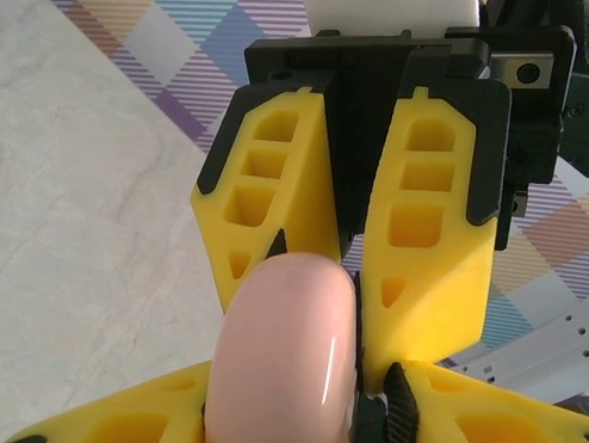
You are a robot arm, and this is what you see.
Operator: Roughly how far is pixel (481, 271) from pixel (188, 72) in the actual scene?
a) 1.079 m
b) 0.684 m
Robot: b
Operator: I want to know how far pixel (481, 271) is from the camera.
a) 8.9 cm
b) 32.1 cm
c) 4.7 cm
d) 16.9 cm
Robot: a
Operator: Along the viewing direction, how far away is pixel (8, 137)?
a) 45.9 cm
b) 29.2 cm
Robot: a
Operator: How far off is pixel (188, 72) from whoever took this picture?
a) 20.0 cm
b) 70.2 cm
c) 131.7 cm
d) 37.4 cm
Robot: b
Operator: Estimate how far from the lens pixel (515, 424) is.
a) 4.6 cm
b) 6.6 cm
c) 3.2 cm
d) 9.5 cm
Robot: b
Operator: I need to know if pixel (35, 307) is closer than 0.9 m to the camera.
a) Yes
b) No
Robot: a
